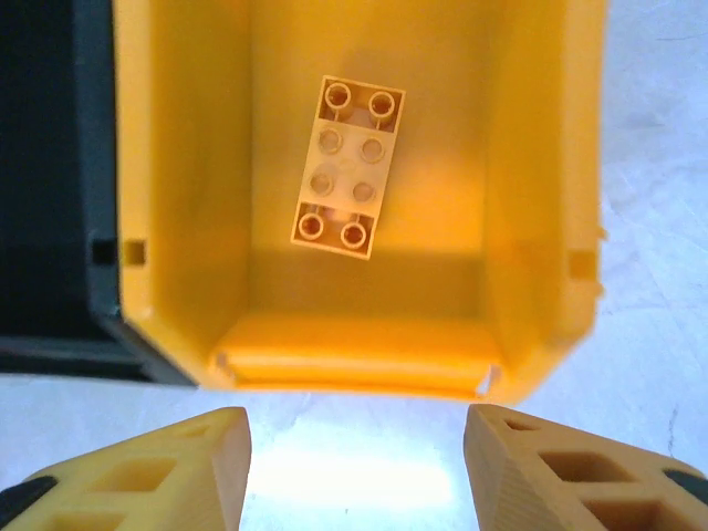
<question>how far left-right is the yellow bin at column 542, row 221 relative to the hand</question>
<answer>right by 5.1 cm</answer>
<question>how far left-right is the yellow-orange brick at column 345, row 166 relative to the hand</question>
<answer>left by 0.3 cm</answer>
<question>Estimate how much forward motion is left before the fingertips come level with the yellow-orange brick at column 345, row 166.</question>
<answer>9.2 cm</answer>
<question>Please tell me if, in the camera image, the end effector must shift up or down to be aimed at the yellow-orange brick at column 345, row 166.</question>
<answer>up</answer>
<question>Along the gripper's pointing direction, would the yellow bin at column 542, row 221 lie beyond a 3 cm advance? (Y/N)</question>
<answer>Y</answer>
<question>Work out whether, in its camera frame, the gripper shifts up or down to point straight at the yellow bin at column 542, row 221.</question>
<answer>up</answer>
